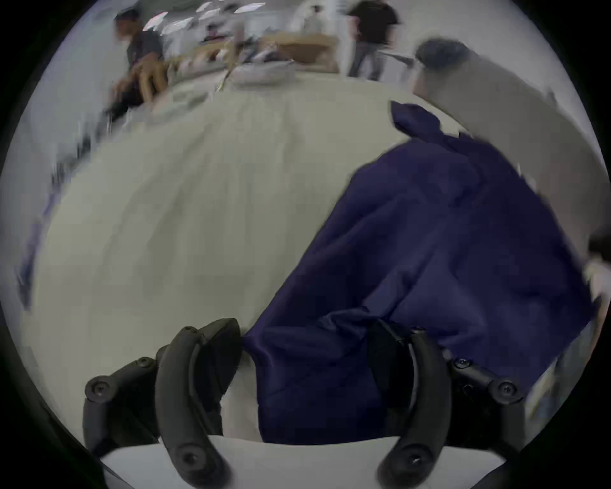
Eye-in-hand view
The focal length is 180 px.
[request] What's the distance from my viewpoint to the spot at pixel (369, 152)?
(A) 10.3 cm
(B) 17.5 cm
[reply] (B)
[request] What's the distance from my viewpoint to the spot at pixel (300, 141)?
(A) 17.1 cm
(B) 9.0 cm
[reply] (A)
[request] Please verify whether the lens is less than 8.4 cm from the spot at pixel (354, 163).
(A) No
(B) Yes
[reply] (A)
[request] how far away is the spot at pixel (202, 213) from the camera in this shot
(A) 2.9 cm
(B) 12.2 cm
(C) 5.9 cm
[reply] (B)
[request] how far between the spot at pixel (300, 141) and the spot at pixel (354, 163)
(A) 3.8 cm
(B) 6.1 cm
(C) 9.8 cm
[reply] (B)
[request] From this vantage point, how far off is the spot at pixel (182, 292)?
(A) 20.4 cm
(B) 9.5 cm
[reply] (B)
